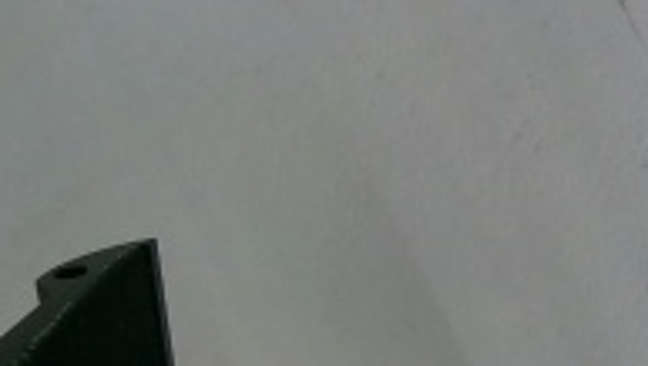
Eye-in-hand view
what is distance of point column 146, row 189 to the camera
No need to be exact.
Approx. 0.20 m
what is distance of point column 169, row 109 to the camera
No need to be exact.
Approx. 0.20 m
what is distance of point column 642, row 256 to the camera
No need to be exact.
Approx. 0.19 m
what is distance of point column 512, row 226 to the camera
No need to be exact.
Approx. 0.20 m
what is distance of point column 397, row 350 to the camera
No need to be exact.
Approx. 0.20 m
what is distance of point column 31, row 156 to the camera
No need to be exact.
Approx. 0.20 m
